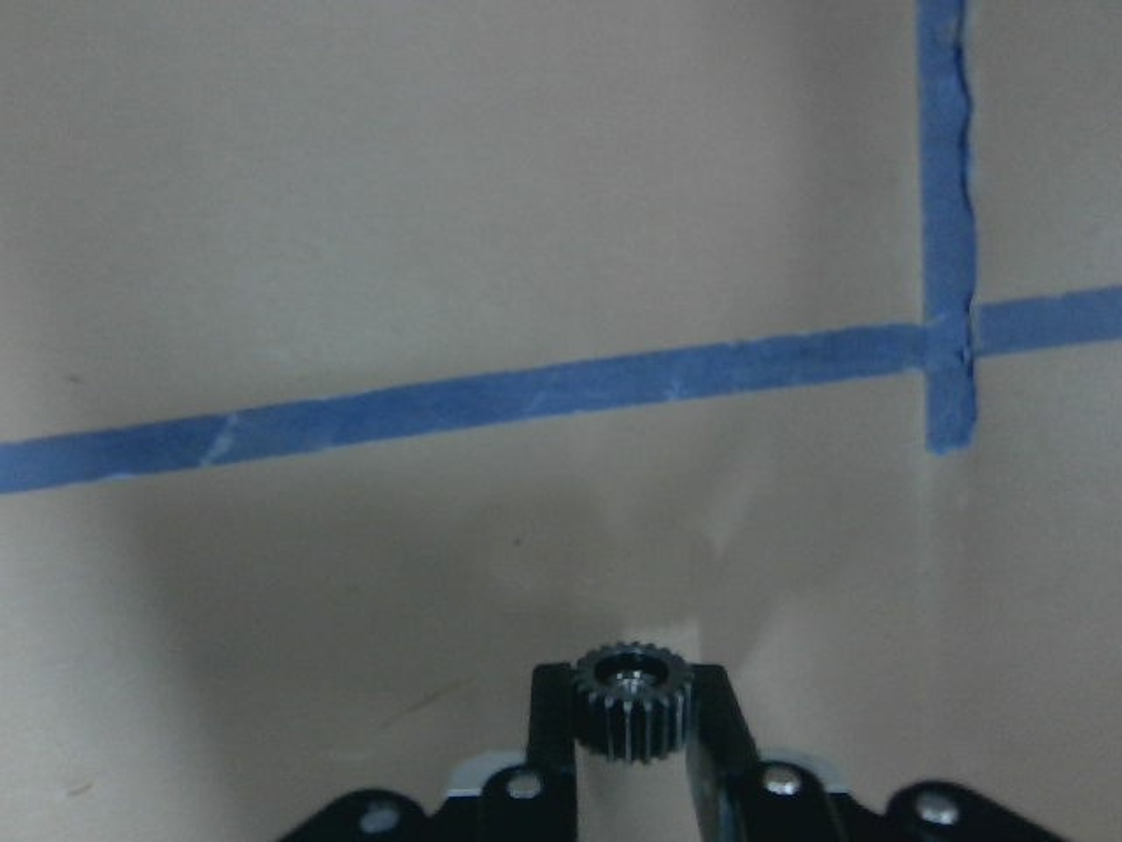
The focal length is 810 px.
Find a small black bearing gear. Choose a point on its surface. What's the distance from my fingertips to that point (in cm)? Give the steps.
Where the fingertips would meet: pixel (628, 716), depth ~ 16.0 cm
Small black bearing gear: pixel (633, 697), depth ~ 13.8 cm
Forward = object depth - fingertip depth = 13.8 - 16.0 = -2.2 cm
Right of the fingertips ~ -0.1 cm
Down from the fingertips ~ -1.1 cm
Total distance = sqrt(forward**2 + right**2 + down**2) = sqrt((-2.2)**2 + (-0.1)**2 + (-1.1)**2) = 2.5 cm
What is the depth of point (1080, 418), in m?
0.16
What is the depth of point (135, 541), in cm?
16.2
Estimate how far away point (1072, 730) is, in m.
0.18
